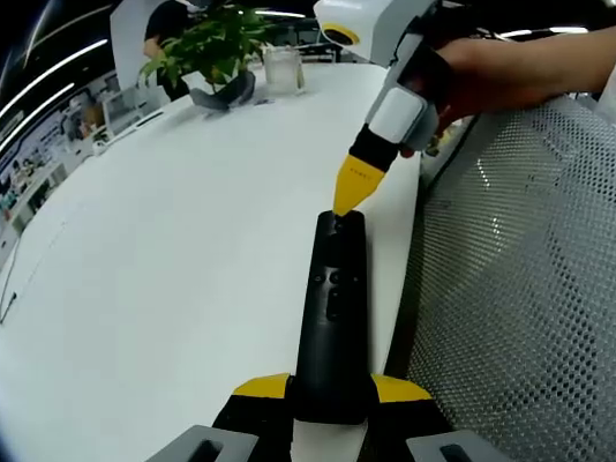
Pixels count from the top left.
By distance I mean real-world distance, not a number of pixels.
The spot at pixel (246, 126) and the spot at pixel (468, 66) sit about 15.5 inches from each other.
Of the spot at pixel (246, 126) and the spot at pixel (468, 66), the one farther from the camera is the spot at pixel (246, 126).
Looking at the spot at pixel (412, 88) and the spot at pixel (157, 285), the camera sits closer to the spot at pixel (412, 88).
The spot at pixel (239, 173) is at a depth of 11.4 inches.
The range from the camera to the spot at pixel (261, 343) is 5.5 inches.
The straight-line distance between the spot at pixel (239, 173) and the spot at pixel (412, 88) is 9.1 inches.
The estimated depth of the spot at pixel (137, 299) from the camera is 6.7 inches.
